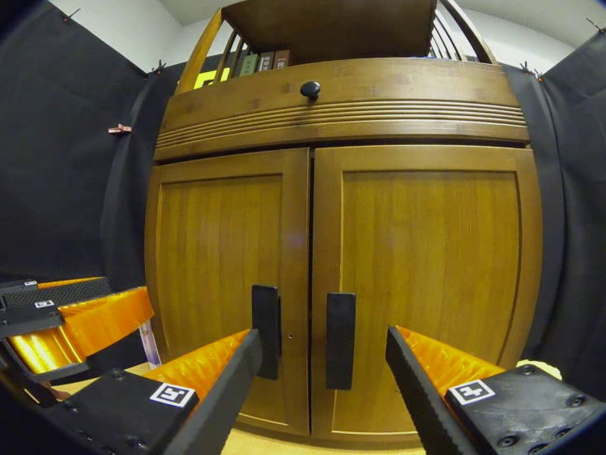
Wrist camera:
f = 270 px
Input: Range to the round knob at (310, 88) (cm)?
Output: 30.5 cm
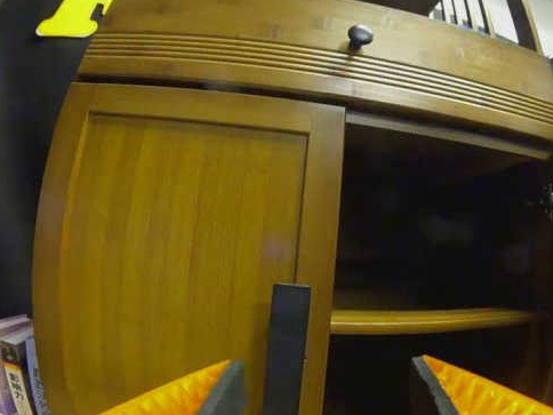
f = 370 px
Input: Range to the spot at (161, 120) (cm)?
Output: 32.2 cm
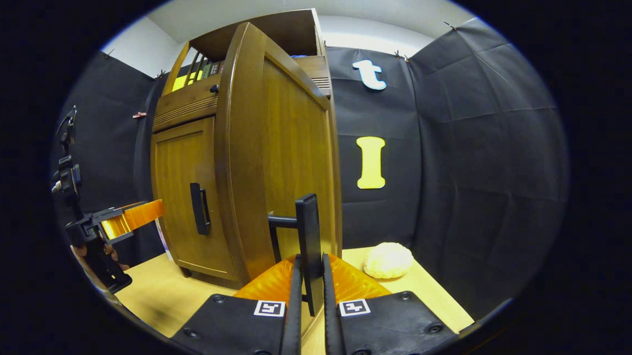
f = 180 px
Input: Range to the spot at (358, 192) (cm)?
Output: 61.0 cm
